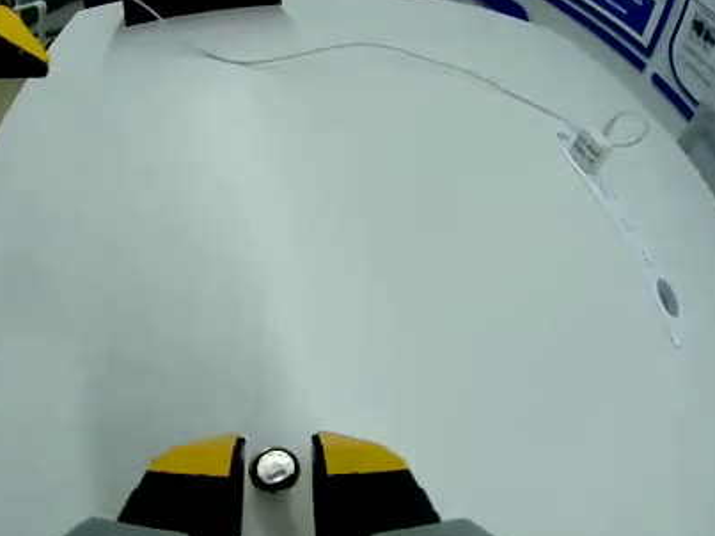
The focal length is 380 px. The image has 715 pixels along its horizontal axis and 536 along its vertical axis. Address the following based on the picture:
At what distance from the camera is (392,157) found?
0.901 ft

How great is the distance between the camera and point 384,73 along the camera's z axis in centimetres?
35.2

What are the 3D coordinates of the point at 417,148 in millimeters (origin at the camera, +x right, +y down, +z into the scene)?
(51, -94, 287)

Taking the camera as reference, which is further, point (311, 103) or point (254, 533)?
point (311, 103)

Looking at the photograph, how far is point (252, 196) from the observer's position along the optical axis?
0.225 metres

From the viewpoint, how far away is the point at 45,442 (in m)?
0.117

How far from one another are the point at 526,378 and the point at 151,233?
0.236 metres

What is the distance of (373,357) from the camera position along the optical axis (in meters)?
0.185

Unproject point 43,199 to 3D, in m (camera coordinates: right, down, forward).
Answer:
(-0.213, -0.048, 0.188)

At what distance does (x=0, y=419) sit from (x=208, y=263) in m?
0.149

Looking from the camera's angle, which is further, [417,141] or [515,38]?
[515,38]

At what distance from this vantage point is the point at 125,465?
0.126 m

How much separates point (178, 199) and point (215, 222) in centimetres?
3.2

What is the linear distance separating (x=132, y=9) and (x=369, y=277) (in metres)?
0.480

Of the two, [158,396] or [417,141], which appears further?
[417,141]

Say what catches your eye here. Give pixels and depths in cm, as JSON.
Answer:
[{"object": "upright metal pin", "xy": [274, 469], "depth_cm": 9.6}]

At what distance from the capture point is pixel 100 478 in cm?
11.9

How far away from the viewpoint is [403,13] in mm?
506
